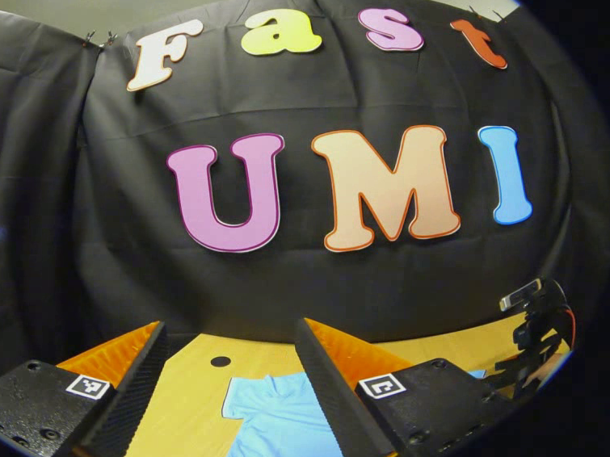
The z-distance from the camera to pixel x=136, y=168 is 58.8 cm.
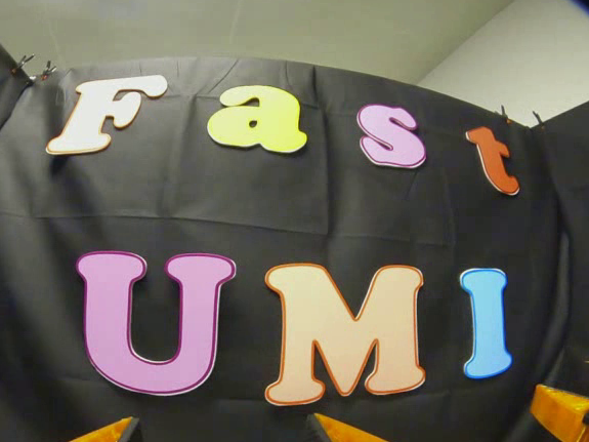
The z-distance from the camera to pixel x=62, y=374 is 43.8 cm.
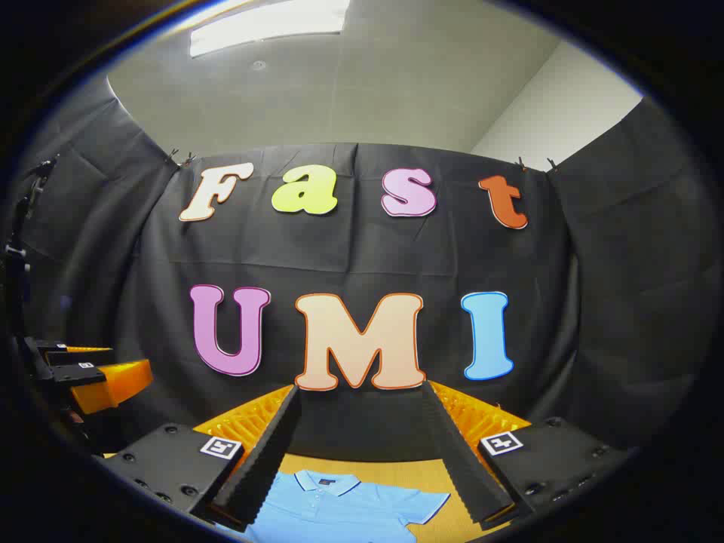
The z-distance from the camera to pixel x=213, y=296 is 61.4 cm.
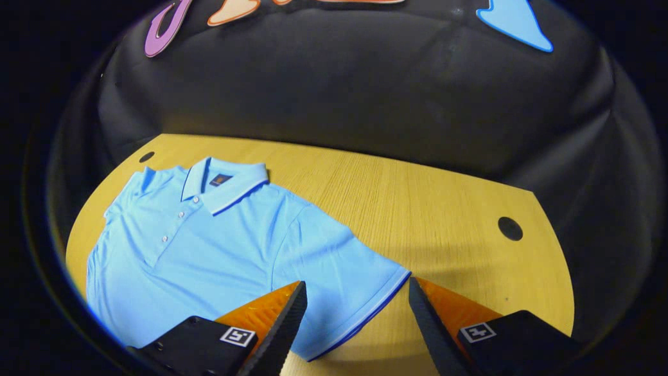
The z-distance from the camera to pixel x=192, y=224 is 23.9 cm.
